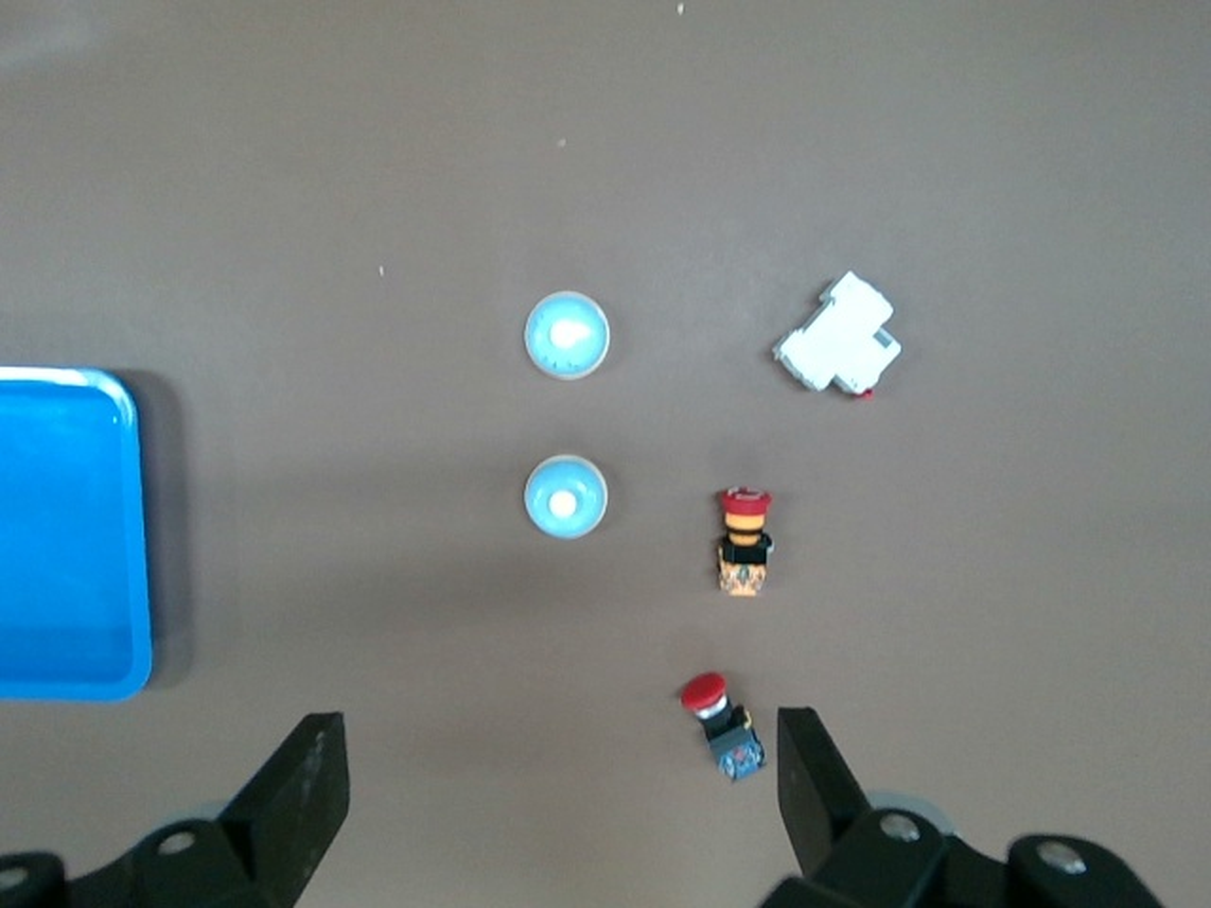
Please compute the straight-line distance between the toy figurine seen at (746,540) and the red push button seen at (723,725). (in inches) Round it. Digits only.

6

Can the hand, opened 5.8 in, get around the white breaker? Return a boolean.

True

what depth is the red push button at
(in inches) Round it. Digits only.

22

